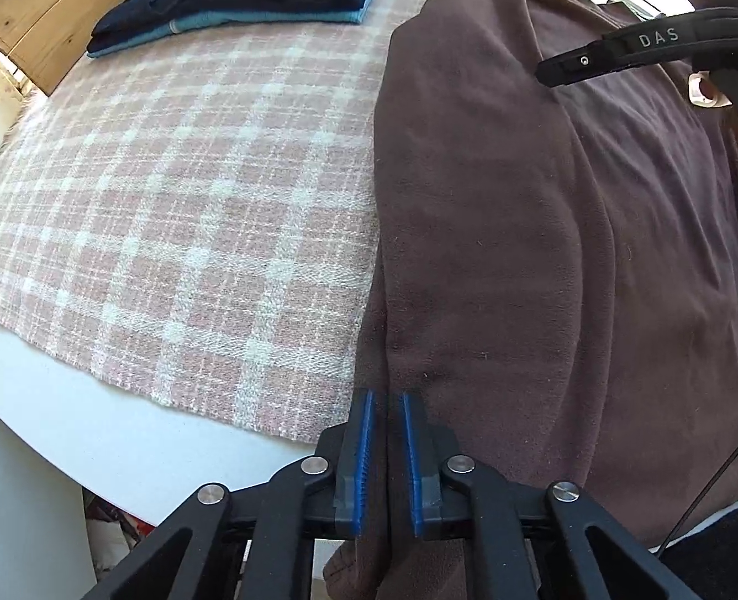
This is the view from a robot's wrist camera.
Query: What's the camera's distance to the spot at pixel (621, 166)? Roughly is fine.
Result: 165 millimeters
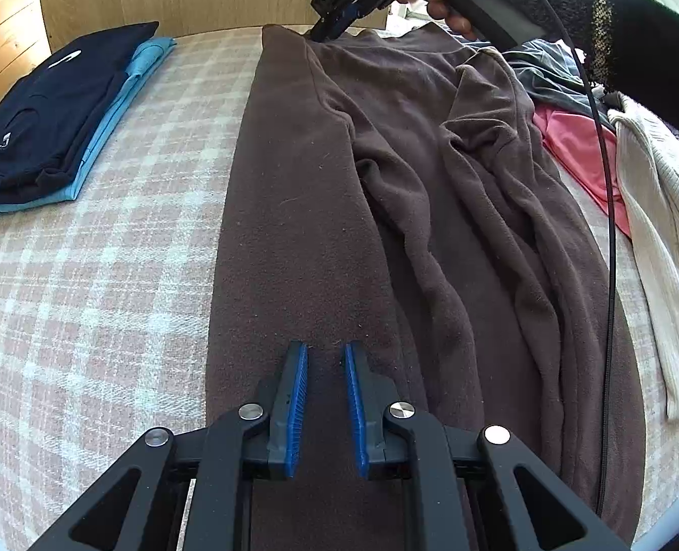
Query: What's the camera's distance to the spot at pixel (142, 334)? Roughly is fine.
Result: 132 millimeters
